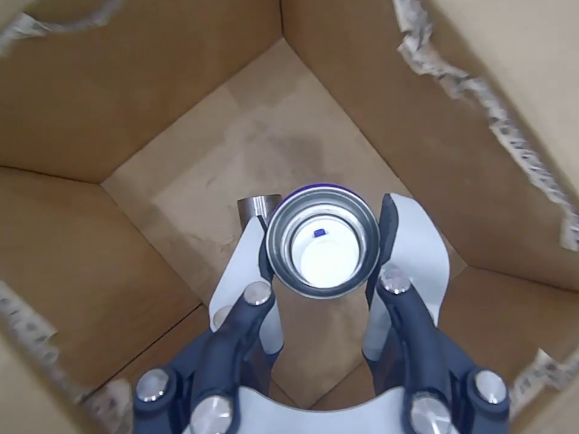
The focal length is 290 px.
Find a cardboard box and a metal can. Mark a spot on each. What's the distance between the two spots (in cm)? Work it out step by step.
Cardboard box: at (522, 113), depth ≈ 13.7 cm
Metal can: at (323, 231), depth ≈ 10.3 cm
Gap across the image ≈ 11.0 cm
Depth gap = 13.7 − 10.3 = 3.4 cm
Total distance = √(gap across the image² + depth gap²) = √(11.0² + 3.4²) = 11.5 cm
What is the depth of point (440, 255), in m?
0.095
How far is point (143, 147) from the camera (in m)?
0.269
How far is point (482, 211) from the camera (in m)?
0.204
